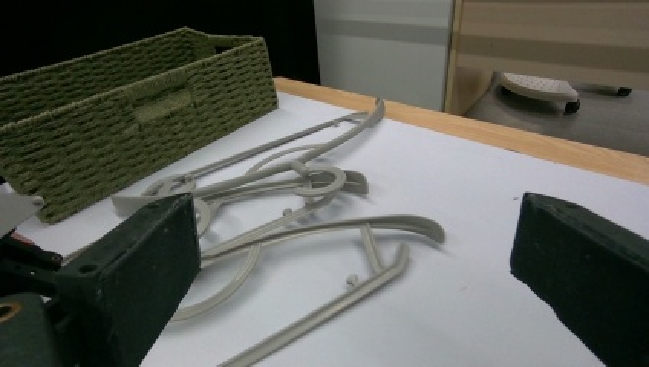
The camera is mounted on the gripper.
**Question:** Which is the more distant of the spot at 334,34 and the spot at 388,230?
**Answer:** It's the spot at 334,34.

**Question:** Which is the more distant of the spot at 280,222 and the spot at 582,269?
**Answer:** It's the spot at 280,222.

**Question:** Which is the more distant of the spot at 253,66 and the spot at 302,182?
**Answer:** It's the spot at 253,66.

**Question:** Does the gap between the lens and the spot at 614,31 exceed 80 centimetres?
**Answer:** Yes

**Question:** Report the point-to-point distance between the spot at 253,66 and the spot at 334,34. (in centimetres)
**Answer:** About 124.2 centimetres, straight-line.

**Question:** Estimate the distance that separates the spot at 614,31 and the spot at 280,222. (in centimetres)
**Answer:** It's about 131.5 centimetres.

